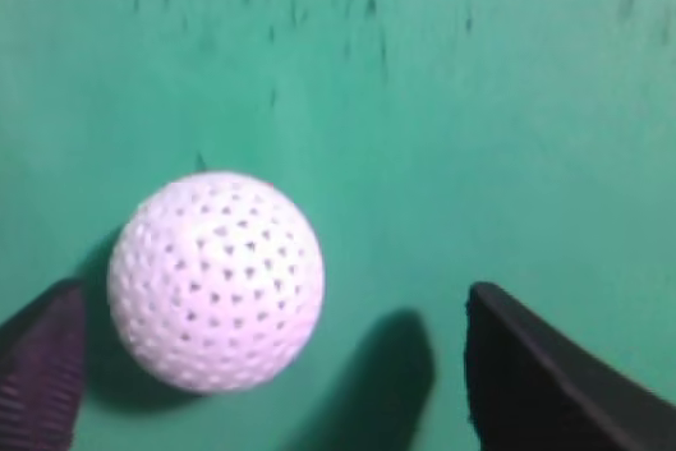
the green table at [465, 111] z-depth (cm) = 14
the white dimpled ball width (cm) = 4
